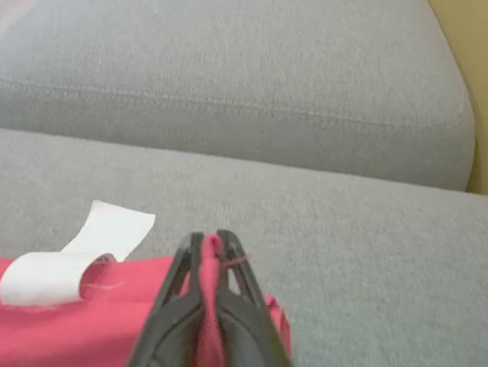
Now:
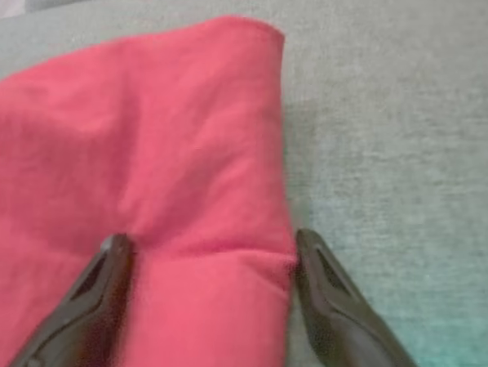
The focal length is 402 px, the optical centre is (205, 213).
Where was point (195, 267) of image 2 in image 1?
out of view
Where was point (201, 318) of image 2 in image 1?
out of view
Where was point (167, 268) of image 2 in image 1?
out of view
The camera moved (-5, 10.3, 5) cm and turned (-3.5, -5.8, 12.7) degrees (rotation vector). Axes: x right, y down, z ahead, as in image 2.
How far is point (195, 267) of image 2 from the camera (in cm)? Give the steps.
Same point in image 1: out of view, so can't triangulate
Estimated depth ≈ 9.2 cm
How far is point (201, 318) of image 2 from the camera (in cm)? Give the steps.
Same point in image 1: out of view, so can't triangulate
Estimated depth ≈ 8.1 cm
